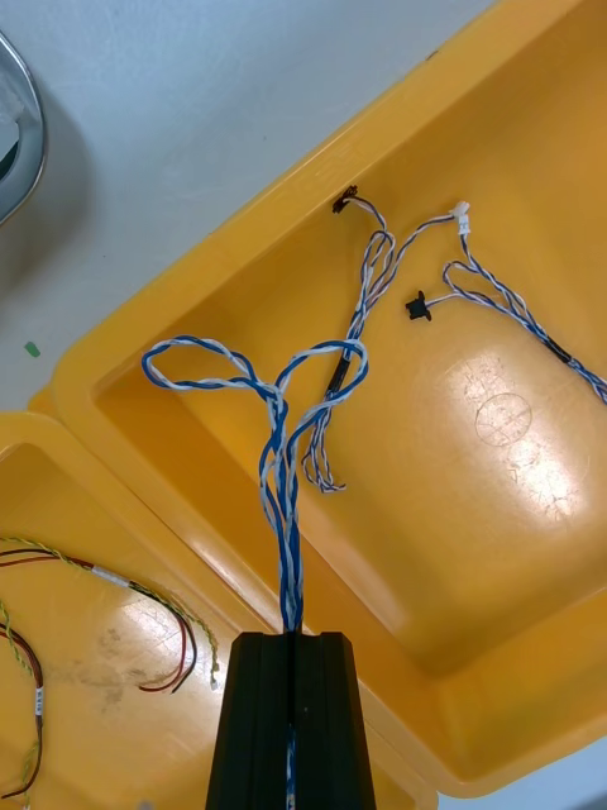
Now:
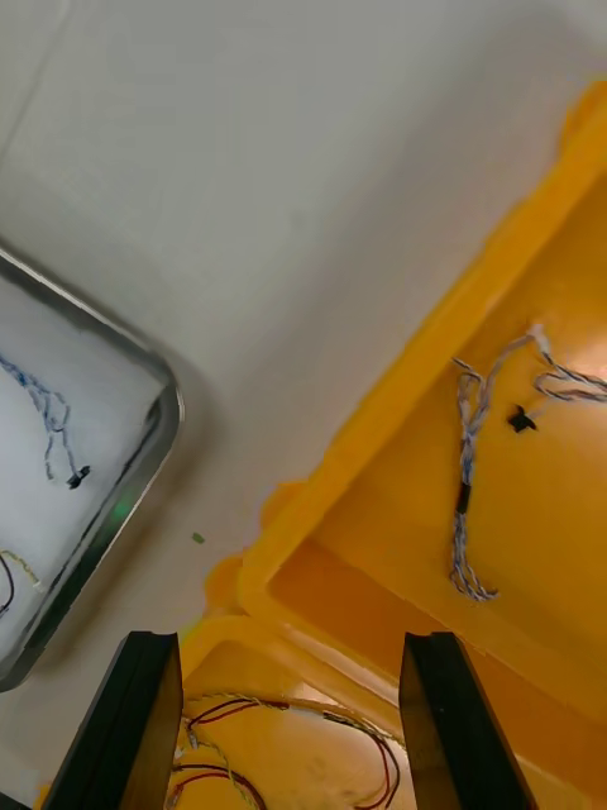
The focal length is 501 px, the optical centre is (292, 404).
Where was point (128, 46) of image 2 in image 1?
out of view
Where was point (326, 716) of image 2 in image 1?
[133, 586]
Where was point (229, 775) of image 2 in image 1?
[7, 632]
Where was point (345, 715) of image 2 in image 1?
[153, 589]
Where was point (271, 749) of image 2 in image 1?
[62, 612]
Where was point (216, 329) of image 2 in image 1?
[115, 87]
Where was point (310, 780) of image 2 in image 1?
[98, 652]
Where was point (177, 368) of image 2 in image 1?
[54, 122]
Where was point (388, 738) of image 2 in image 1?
[194, 621]
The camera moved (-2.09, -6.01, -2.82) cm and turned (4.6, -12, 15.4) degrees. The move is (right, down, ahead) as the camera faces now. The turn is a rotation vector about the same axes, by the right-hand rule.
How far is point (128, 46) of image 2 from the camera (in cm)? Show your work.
Match in image 1: out of view, so can't triangulate
Depth by eye ~ 23.0 cm
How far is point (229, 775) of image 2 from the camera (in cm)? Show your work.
Match in image 1: (7, 632)
Lens distortion: small
With the camera's turn undone = (7, 632) rotated by (-4.6, 12, -15.4) degrees = (193, 714)
Parallax in y = 714 - 775 = -61 px
Pixels from centre = 714 - 404 = 310 px
Depth = (focal length * move down - pixels from centre * move ahead) / parallax = (501 * (-6.01) - 310 * (-2.82)) / (-61) = (-3011.01 - (-874.2)) / (-61) = -2136.81 / (-61) = 35.0 cm
